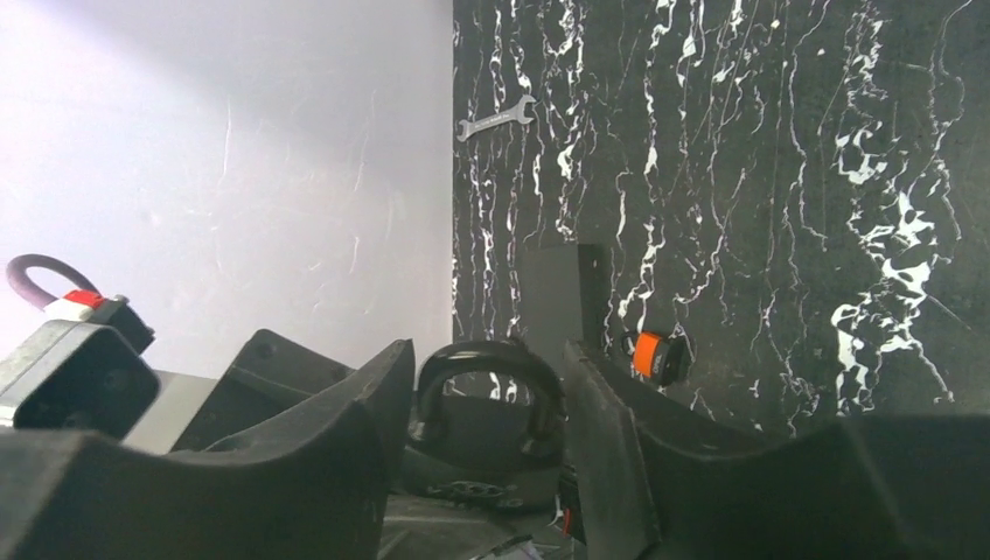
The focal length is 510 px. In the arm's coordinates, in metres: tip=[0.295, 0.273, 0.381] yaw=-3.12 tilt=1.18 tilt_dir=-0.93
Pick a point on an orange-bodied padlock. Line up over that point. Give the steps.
Orange-bodied padlock: at (654, 350)
Where the gripper would land: (489, 349)
Offset right in the picture ≈ -0.197 m, ignoring height (the point only appears right of the landing spot because of the viewpoint)
Offset up in the picture ≈ -0.055 m
Picture right, in the arm's axes = (cos(yaw), sin(yaw)) = (cos(-3.12), sin(-3.12)) = (-1.000, -0.022)
Picture up, in the arm's axes = (-sin(yaw), cos(yaw)) = (0.022, -1.000)
Move = offset right * picture right + offset up * picture up = -0.197 * (-1.000, -0.022) + (-0.055) * (0.022, -1.000) = (0.196, 0.059) m
Target = tip + move = (0.295, 0.273) + (0.196, 0.059) = (0.491, 0.332) m
Distance to move = sqrt(0.196^2 + 0.059^2) = 0.205 m
Already lined up (within 0.02 m)? 0.205 >= 0.02, so no
